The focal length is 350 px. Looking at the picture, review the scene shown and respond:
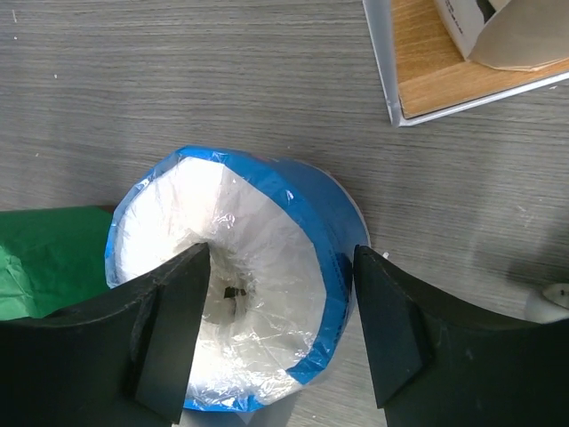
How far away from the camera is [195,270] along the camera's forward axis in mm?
127

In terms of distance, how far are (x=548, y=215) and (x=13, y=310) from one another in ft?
0.96

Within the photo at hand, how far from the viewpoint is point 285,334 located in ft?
0.45

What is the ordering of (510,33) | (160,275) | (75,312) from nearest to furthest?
1. (75,312)
2. (160,275)
3. (510,33)

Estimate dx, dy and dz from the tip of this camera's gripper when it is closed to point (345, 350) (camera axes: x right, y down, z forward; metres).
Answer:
(0.044, 0.078, 0.092)

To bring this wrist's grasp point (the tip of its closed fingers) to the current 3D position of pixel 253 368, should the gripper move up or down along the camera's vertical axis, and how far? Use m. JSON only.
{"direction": "down", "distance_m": 0.046}

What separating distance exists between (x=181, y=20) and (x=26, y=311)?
21.1cm

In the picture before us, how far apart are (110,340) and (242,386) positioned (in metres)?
0.09

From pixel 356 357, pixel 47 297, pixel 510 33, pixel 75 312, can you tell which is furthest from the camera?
pixel 356 357

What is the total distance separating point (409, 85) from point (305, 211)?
0.11 m

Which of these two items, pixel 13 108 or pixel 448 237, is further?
pixel 13 108

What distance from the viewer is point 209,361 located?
14.7cm

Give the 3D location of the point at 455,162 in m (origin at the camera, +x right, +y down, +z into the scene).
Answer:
(0.100, -0.030, 0.203)

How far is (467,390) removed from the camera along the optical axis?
0.06 metres

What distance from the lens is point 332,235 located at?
0.14 meters

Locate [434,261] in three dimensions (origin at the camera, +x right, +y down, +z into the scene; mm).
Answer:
(92, 30, 215)

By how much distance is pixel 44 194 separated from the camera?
317 millimetres

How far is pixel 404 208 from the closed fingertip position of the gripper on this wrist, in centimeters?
10.4

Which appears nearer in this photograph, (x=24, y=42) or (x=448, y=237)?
(x=448, y=237)

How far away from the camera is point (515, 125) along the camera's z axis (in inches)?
7.53

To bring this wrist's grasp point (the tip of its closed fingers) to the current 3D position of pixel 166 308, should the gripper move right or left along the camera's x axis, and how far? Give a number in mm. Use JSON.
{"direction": "left", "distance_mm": 31}

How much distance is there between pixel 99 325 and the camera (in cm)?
6.4

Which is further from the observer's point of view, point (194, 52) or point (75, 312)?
point (194, 52)

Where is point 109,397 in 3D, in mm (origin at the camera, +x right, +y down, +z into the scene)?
(-36, 37, 70)

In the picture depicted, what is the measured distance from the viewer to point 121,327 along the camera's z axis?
0.237 feet

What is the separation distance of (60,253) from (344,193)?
171 mm
